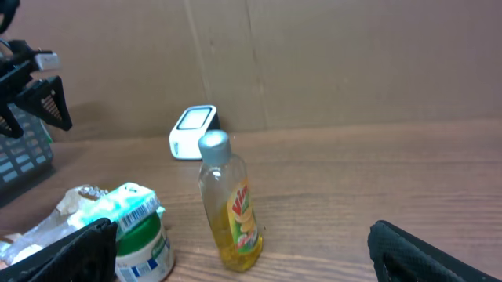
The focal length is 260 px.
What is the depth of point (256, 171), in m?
0.482
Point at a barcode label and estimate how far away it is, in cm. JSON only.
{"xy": [131, 219], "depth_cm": 26.3}
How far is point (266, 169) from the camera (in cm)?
48.5
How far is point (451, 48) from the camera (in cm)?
47.6
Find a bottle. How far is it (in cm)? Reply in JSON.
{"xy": [223, 186], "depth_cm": 25.2}
